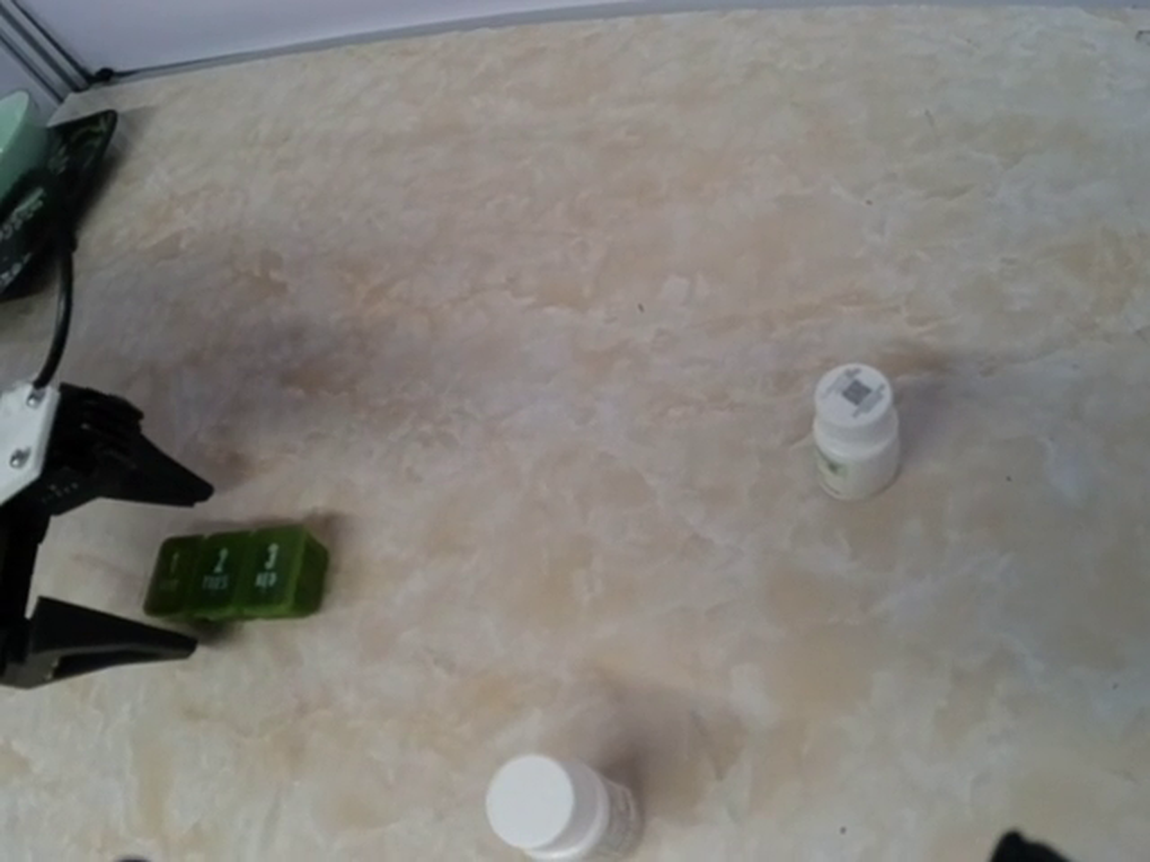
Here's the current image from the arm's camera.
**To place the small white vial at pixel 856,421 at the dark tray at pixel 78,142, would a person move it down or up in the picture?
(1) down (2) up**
(2) up

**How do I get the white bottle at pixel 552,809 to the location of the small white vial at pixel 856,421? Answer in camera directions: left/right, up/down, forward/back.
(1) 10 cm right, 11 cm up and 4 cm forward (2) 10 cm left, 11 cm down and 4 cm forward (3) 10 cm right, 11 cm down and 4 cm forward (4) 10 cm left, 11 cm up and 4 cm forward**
(1) 10 cm right, 11 cm up and 4 cm forward

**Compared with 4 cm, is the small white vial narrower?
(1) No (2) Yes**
(2) Yes

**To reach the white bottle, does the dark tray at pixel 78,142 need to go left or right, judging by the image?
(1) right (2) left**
(1) right

